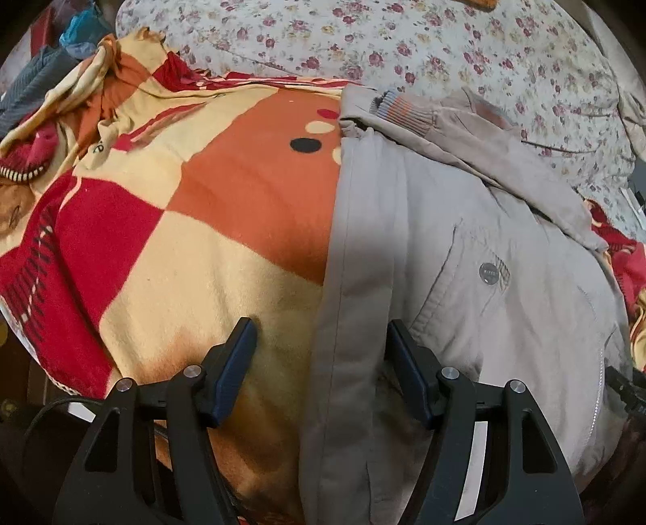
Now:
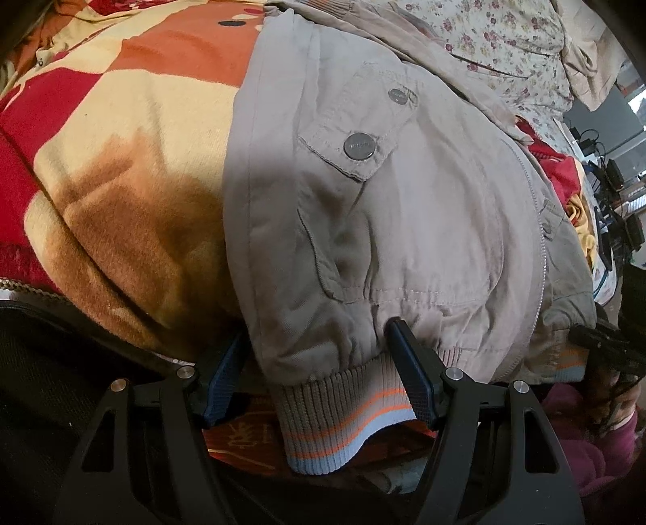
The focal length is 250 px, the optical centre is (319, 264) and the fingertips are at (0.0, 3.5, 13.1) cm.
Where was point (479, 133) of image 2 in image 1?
[564, 301]
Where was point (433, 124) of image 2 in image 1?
[520, 306]
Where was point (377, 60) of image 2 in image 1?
[467, 206]
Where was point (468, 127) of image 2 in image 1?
[554, 296]
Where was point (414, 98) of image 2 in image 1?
[505, 274]
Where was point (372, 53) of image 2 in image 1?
[461, 193]
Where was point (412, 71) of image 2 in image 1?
[505, 221]
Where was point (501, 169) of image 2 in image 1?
[575, 346]
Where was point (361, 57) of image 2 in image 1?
[451, 208]
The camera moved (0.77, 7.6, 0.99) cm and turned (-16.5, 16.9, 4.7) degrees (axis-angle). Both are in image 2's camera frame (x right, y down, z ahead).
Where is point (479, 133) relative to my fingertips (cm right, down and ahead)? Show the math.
Match in image 1: (564, 301)
Lens distortion: too large to triangulate
Depth ≈ 14.2 cm
Right of the camera ≈ 12.2 cm
Down from the camera ≈ -10.0 cm
Offset = (right, down, depth) - fingertips = (12.2, -10.0, 14.2) - (0.0, 3.5, 13.1) = (12.2, -13.5, 1.1) cm
Between the fingers? no
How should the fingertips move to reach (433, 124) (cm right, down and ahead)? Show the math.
Match in image 1: (520, 306)
Lens distortion: too large to triangulate
Depth ≈ 13.8 cm
Right of the camera ≈ 7.7 cm
Down from the camera ≈ -9.6 cm
Offset = (right, down, depth) - fingertips = (7.7, -9.6, 13.8) - (0.0, 3.5, 13.1) = (7.7, -13.1, 0.7) cm
Between the fingers? no
